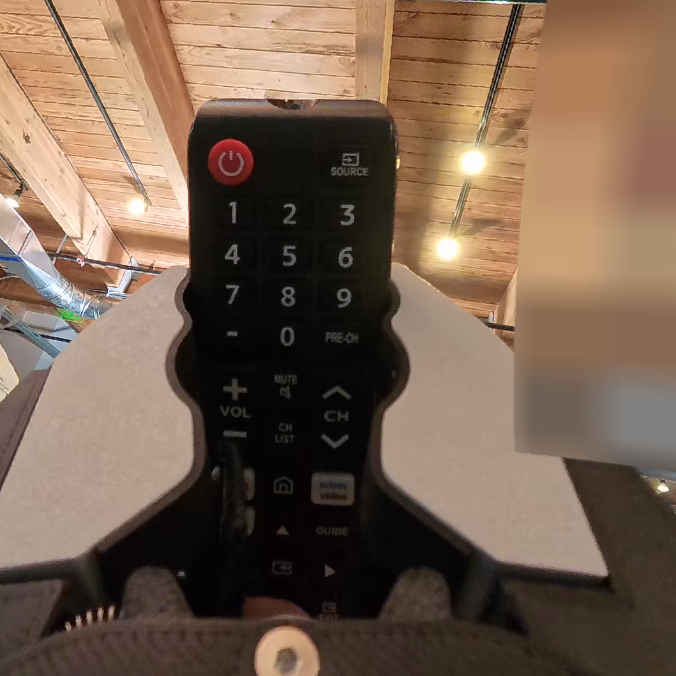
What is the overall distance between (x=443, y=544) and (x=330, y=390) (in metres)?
0.05

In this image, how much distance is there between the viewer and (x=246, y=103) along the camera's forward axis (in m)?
0.10

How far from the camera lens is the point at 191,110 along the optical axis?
319.2 cm

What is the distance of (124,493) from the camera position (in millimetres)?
68

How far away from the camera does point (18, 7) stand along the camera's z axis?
2.73 m

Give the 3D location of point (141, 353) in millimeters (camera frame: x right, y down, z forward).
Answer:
(-36, 3, 91)

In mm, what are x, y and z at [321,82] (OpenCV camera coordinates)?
(-107, -1487, 2888)

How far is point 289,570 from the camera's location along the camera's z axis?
0.409ft

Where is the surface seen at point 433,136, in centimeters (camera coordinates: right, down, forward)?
(56.1, -123.4, 310.9)

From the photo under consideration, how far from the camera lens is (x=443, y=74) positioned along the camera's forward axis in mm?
2735

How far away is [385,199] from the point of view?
0.342 ft

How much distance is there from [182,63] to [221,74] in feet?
0.79

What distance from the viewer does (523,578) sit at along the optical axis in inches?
2.54

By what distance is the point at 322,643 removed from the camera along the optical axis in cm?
5.2
